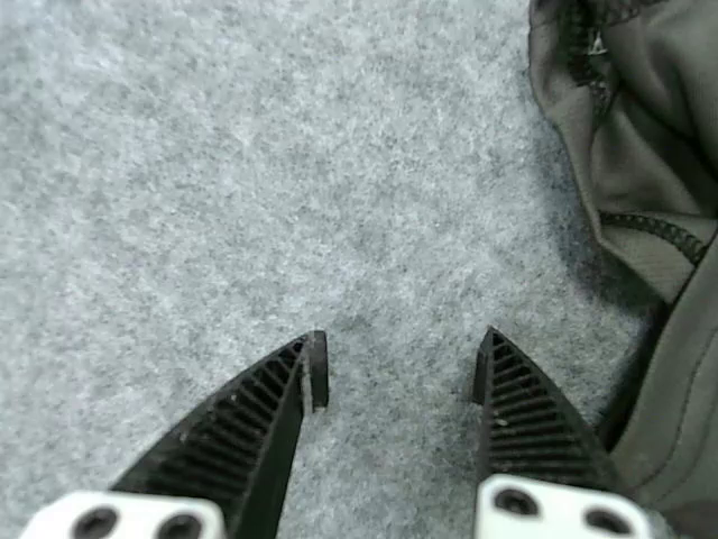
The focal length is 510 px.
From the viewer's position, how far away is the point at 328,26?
0.126 m

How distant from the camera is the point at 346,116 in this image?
5.00 inches

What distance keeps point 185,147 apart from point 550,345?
0.105 metres

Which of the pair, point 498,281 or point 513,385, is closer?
point 513,385

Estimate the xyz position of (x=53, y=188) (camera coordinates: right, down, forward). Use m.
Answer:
(-0.072, -0.019, 0.127)

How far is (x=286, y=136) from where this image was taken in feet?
0.418

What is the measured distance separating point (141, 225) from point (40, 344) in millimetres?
39

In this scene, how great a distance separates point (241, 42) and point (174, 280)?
61 mm

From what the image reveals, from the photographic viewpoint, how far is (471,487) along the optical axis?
0.133 m

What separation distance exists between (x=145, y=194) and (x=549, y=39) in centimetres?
10.4

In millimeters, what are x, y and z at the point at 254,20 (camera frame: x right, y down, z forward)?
(-22, -60, 126)

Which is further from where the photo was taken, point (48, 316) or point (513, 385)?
point (48, 316)

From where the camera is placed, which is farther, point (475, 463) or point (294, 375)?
point (475, 463)

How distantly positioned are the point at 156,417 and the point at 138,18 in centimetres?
9.9

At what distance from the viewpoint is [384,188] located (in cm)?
12.7

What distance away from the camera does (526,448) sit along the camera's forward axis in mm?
88

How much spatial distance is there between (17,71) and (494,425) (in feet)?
0.444

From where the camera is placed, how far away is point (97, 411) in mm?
130

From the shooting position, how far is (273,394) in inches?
4.14

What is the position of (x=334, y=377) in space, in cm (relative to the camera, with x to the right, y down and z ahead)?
(-0.3, 2.9, 13.0)

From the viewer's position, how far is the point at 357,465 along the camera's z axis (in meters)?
0.132
